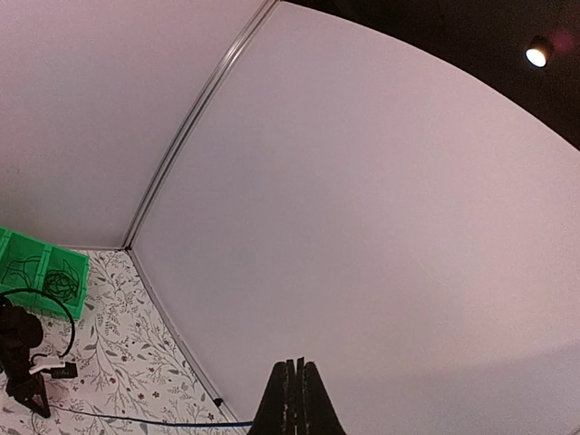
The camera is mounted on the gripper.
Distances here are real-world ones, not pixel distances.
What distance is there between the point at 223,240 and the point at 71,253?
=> about 42.6 centimetres
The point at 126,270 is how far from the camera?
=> about 87.8 centimetres
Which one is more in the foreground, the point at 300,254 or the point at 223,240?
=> the point at 300,254
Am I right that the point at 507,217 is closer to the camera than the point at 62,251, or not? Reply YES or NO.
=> YES
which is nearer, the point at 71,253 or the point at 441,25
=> the point at 71,253
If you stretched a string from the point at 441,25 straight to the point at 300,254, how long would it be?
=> about 291.6 centimetres
